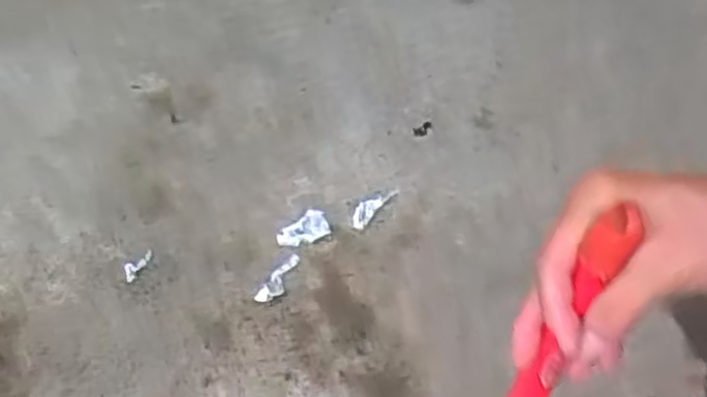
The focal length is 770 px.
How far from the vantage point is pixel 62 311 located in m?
1.436

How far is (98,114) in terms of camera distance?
1.873 m

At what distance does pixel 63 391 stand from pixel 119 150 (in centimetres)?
56.7

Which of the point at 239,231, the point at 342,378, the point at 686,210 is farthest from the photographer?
the point at 239,231

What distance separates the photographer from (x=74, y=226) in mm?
1549

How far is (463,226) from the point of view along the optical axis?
163.3 centimetres

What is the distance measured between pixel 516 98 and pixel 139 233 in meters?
0.946

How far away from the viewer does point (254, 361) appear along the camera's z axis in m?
1.400

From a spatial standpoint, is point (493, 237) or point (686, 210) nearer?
point (686, 210)

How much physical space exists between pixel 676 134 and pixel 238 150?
1.037m

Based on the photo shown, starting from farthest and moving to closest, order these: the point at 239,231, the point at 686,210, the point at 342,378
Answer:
the point at 239,231 > the point at 342,378 > the point at 686,210

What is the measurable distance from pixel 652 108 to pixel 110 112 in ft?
4.292

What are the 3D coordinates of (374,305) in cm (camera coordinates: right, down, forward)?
(4.0, 20.6, 149.0)

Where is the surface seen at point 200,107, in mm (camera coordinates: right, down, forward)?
(-362, -216, 1816)

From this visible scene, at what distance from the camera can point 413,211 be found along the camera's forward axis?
5.438 feet

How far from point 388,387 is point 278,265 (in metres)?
0.335

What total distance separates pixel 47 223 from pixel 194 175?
32.4 cm

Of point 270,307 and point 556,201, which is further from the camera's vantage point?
point 556,201

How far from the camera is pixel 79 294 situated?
1468mm

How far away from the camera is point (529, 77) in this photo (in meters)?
1.929

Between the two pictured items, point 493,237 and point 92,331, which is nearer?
point 92,331

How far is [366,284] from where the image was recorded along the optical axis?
151.4 cm

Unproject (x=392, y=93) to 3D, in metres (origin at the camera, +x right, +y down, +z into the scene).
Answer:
(0.092, -0.254, 1.899)
